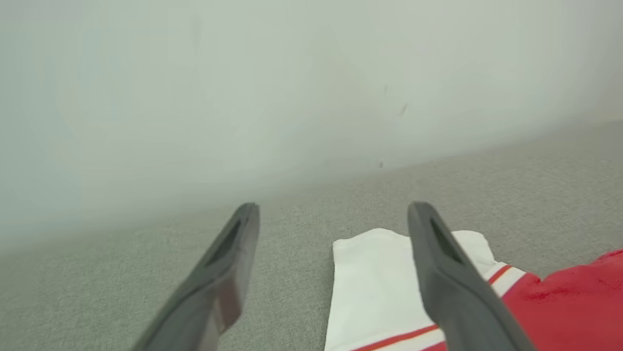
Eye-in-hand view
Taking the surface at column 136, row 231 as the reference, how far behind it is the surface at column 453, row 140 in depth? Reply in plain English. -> 10 inches behind.
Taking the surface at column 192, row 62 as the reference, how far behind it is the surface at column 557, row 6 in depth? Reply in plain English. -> 4 inches behind.
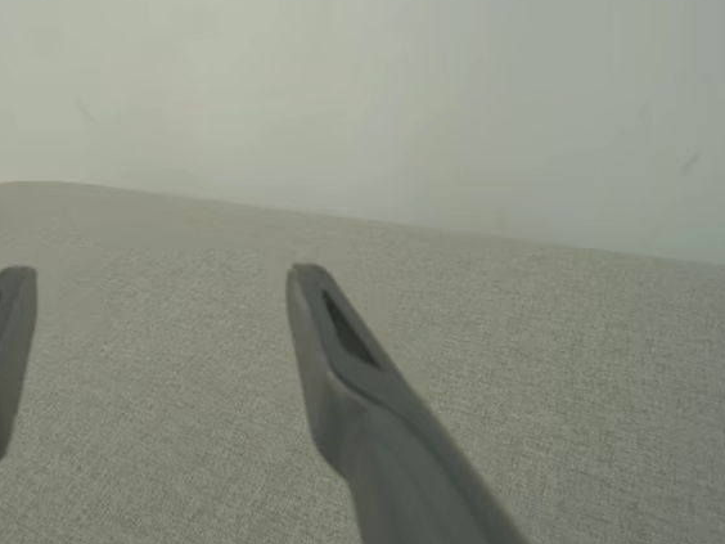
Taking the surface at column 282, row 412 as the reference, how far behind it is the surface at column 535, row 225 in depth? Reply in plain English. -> 11 inches behind.
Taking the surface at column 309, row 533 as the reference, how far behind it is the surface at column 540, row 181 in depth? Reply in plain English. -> 12 inches behind.
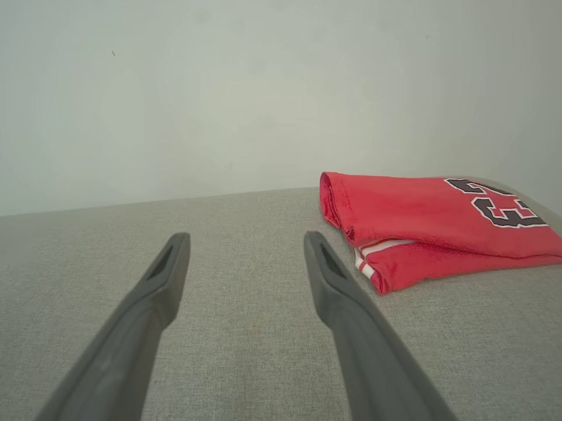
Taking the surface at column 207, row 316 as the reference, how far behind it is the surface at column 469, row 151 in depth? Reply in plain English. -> 14 inches behind.
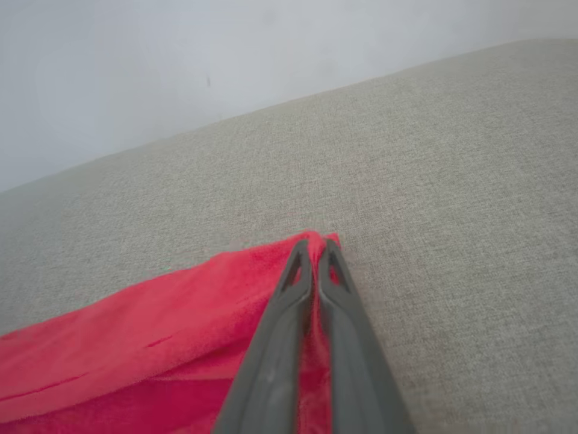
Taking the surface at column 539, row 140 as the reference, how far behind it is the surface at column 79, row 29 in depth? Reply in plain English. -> 9 inches behind.
